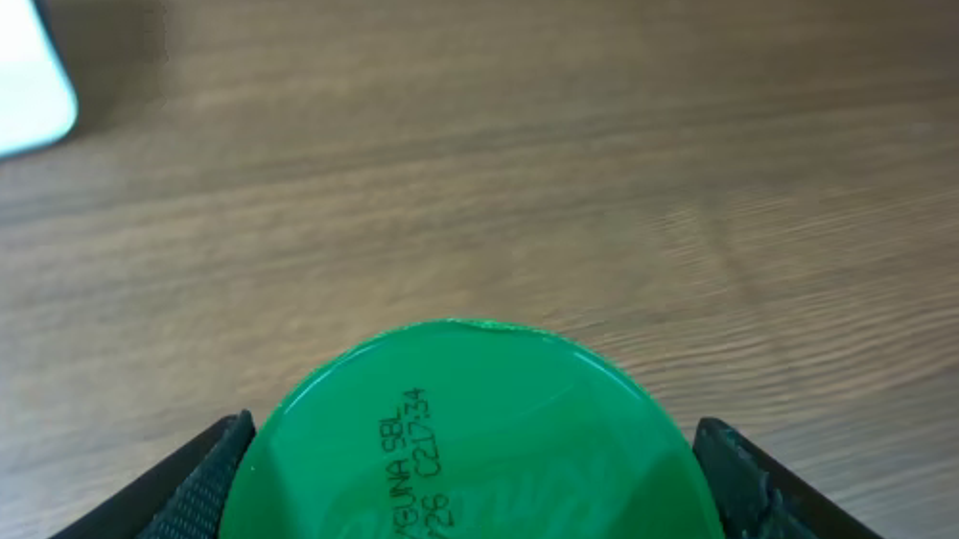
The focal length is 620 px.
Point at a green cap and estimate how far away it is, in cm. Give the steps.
Pixel: (467, 449)
Edges: (254, 444), (687, 444)
Apparent size = 687 − 254 = 433 px
Actual size ≈ 5.9 cm
Distance = focal length × actual size ÷ apparent size = 620 × 5.9 ÷ 433 = 8.4 cm
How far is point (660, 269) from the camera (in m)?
0.261
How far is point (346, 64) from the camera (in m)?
0.320
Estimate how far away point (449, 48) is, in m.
0.335
